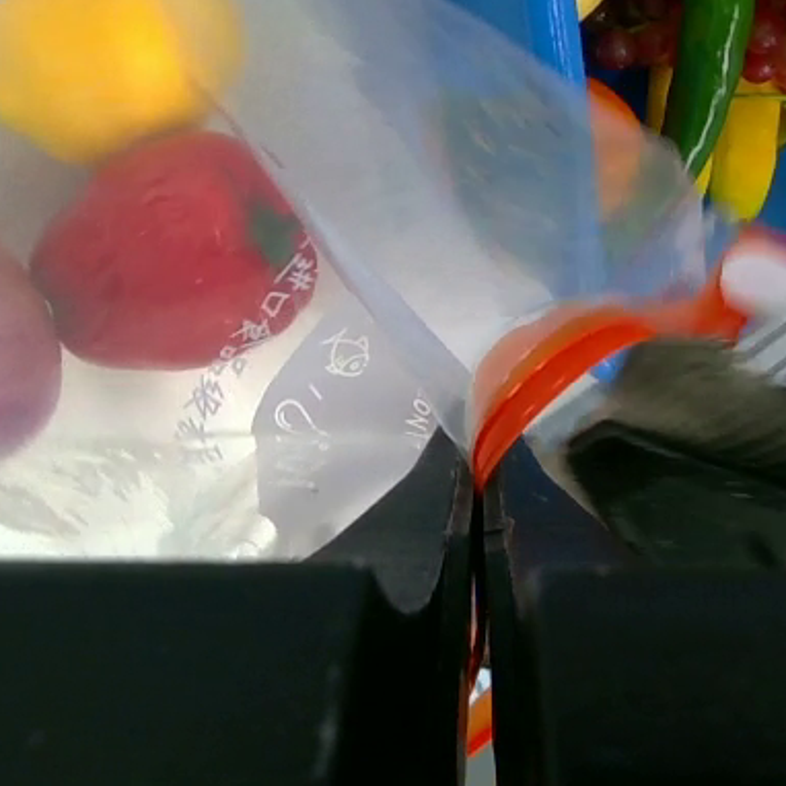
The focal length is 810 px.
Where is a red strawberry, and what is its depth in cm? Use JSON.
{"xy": [173, 245], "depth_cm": 27.9}
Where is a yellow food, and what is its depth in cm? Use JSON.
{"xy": [101, 40], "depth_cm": 27.3}
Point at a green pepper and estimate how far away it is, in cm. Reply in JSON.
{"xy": [715, 29], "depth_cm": 34.7}
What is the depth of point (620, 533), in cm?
15.1
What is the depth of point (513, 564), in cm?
7.9
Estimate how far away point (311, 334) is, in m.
0.345
